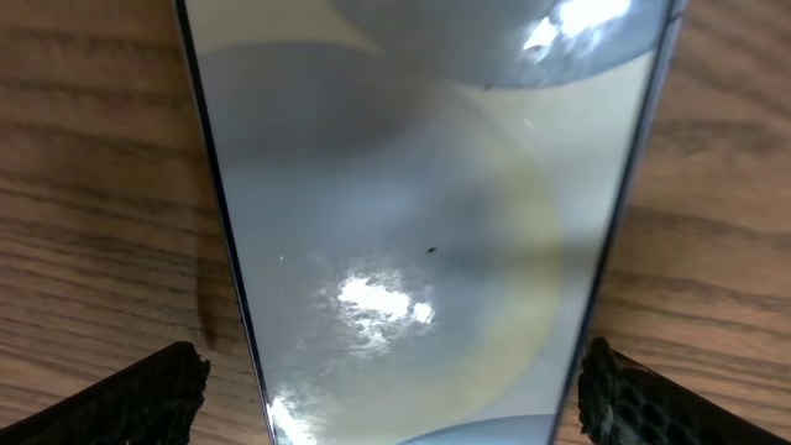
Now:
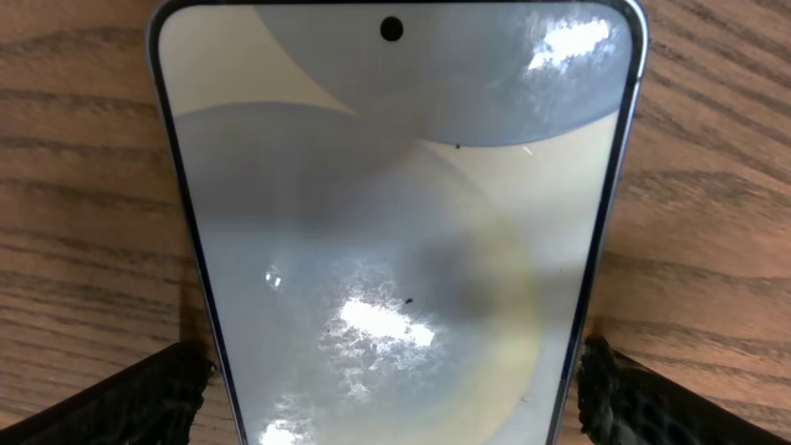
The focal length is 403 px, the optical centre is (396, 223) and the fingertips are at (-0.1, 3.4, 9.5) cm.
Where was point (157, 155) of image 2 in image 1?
[178, 100]
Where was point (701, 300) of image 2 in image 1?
[721, 256]
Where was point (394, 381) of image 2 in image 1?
[413, 332]
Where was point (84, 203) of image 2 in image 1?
[104, 150]
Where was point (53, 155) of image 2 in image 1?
[73, 100]
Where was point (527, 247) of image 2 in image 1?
[551, 196]
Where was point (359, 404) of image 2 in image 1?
[377, 356]
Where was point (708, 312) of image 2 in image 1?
[727, 268]
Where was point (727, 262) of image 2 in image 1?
[751, 217]
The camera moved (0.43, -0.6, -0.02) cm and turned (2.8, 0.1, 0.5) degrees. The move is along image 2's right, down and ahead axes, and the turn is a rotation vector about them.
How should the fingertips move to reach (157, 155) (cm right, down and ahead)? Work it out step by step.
In image 1: (178, 100)
Lens distortion: small
With the camera's turn undone = (178, 100) rotated by (-2.8, -0.1, -0.5) degrees = (179, 123)
Parallax in y = 123 - 155 = -32 px
Pixels from centre = 123 - 223 = -100 px
Depth = (focal length · move down - pixels from centre · move ahead) / parallax = (403 · (-0.6) - (-100) · (-0.02)) / (-32) = (-241.8 - 2) / (-32) = -243.8 / (-32) = 7.6 cm
Right of the camera = (x - centre x) · depth / focal length = (157 - 396) · 7.6 / 403 = -4.5 cm
Down from the camera = (y - centre y) · depth / focal length = (155 - 223) · 7.6 / 403 = -1.3 cm
Offset = (right, down, depth) - fingertips = (-4.5, -1.3, 7.6) - (-0.1, 3.4, 9.5) = (-4.4, -4.7, -1.9) cm
Between the fingers? no
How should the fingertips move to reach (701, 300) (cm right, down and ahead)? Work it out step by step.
In image 1: (721, 256)
Lens distortion: small
With the camera's turn undone = (721, 256) rotated by (-2.8, -0.1, -0.5) degrees = (722, 273)
Parallax in y = 273 - 300 = -27 px
Pixels from centre = 273 - 223 = 50 px
Depth = (focal length · move down - pixels from centre · move ahead) / parallax = (403 · (-0.6) - 50 · (-0.02)) / (-27) = (-241.8 - (-1)) / (-27) = -240.8 / (-27) = 8.9 cm
Right of the camera = (x - centre x) · depth / focal length = (701 - 396) · 8.9 / 403 = 6.7 cm
Down from the camera = (y - centre y) · depth / focal length = (300 - 223) · 8.9 / 403 = 1.7 cm
Offset = (right, down, depth) - fingertips = (6.7, 1.7, 8.9) - (-0.1, 3.4, 9.5) = (6.8, -1.7, -0.6) cm
Between the fingers? no
